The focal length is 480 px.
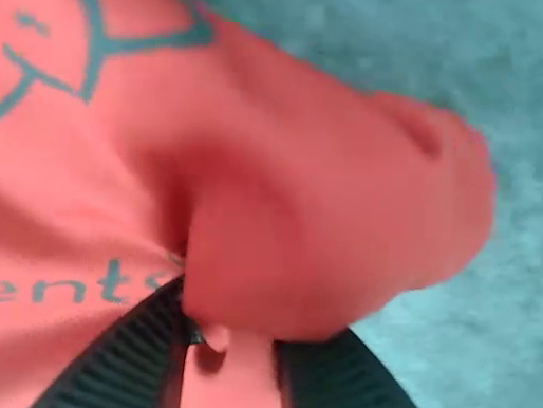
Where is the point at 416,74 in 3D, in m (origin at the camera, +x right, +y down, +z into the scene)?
(0.030, -0.026, 0.098)

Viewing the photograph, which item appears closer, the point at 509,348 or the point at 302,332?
the point at 302,332

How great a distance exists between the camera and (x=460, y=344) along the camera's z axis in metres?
0.145

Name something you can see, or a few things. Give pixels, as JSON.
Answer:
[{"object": "red shirt", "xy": [109, 166]}]

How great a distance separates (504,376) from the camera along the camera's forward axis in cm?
15.4

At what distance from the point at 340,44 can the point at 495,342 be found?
10.4cm

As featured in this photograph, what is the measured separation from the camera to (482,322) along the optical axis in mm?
140

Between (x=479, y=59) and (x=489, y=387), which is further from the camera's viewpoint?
(x=489, y=387)

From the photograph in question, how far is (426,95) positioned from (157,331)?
0.250ft

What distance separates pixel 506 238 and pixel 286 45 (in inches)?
2.92

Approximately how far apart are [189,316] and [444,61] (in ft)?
0.266

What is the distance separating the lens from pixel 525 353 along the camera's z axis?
147mm

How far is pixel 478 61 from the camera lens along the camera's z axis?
9.6 centimetres

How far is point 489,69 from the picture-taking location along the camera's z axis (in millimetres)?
97

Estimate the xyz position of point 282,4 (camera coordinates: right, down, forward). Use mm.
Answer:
(2, -37, 90)

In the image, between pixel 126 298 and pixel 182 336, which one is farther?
pixel 126 298

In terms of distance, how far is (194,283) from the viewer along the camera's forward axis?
118 mm

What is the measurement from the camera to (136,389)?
87 millimetres
